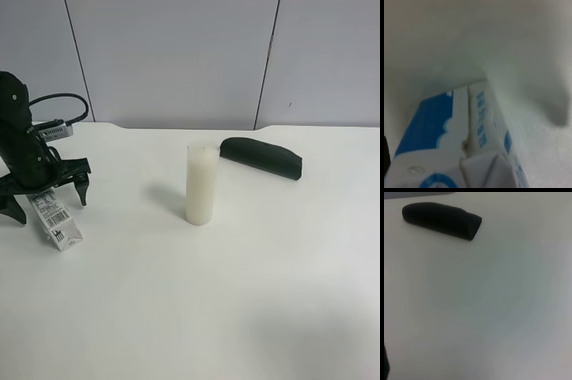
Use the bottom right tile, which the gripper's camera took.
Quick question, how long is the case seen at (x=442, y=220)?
18.4 cm

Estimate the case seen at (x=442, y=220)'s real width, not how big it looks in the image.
5.9 cm

